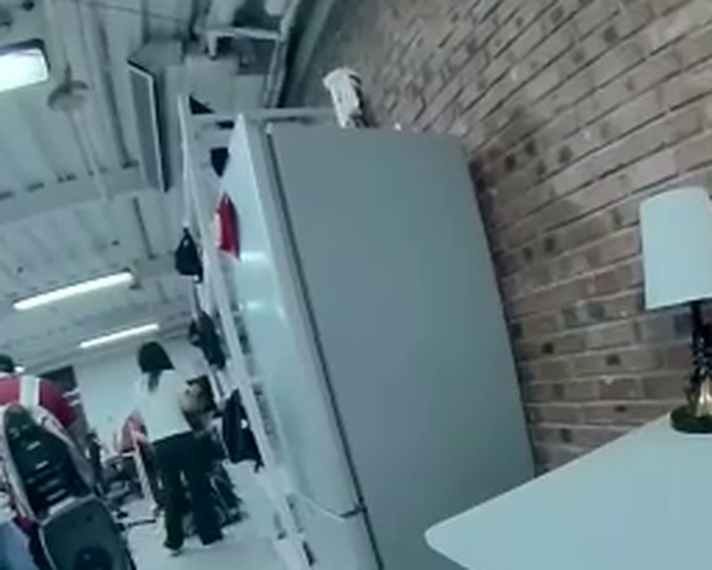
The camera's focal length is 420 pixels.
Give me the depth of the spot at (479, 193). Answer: 1230 millimetres.
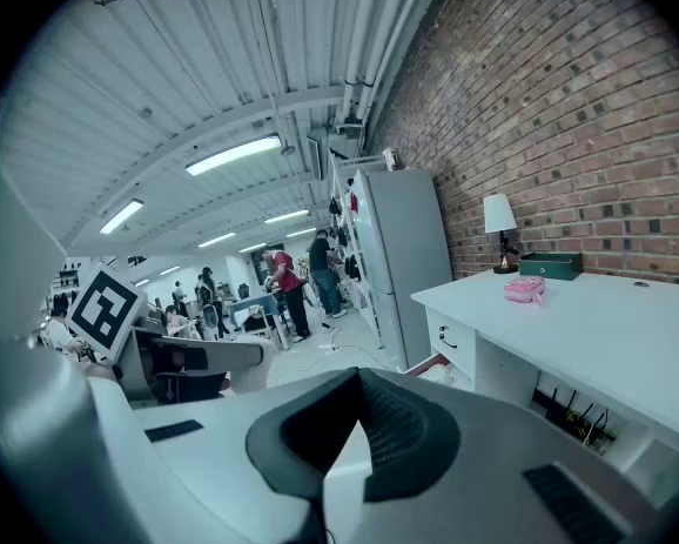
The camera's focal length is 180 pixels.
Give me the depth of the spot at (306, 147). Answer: 2736 millimetres.
